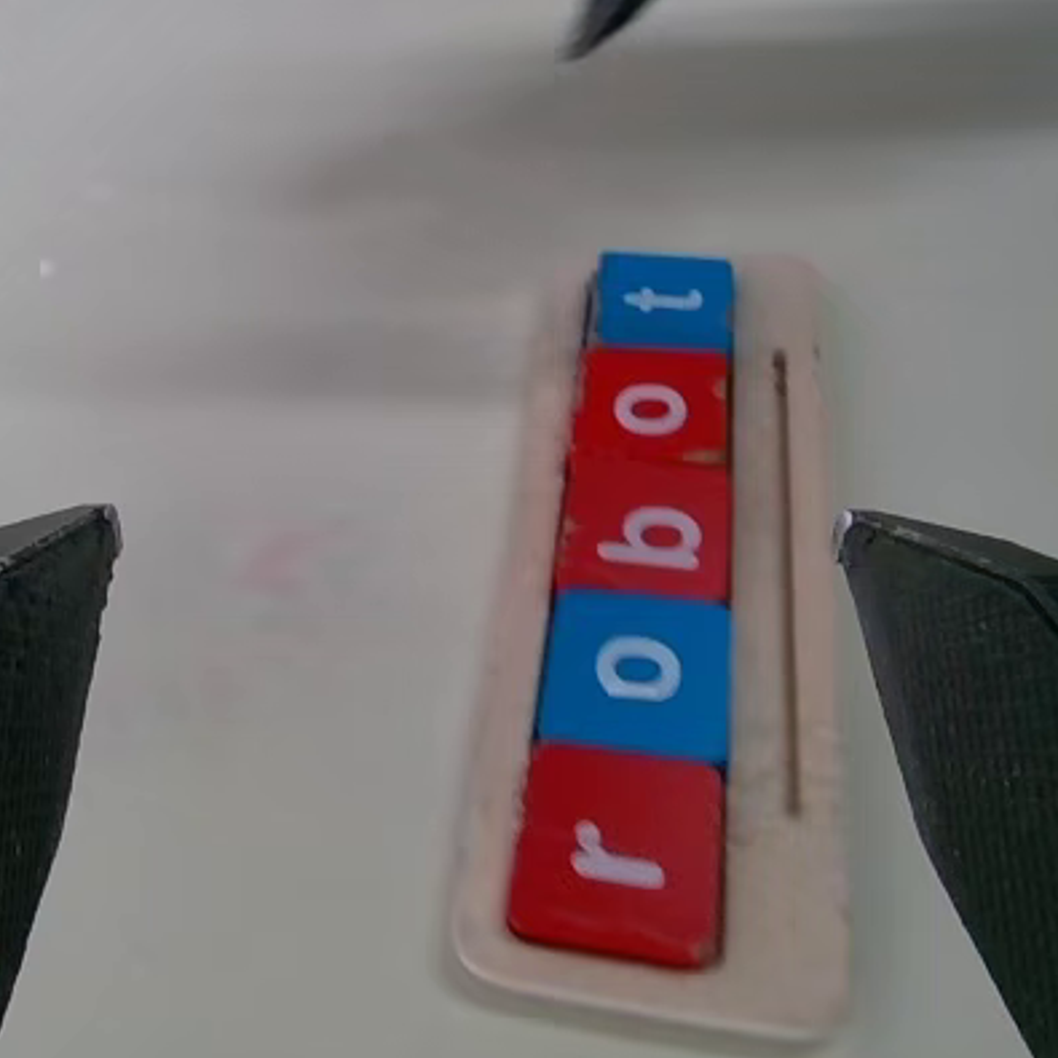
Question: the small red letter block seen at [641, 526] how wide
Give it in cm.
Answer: About 3.2 cm across.

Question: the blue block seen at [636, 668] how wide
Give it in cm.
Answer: About 3.2 cm across.

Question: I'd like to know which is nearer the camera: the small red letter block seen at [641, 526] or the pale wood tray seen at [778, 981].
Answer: The pale wood tray is closest.

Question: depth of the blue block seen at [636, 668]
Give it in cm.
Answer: 18.5 cm.

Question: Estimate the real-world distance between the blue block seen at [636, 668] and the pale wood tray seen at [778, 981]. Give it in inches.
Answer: Approximately 2.1 in.

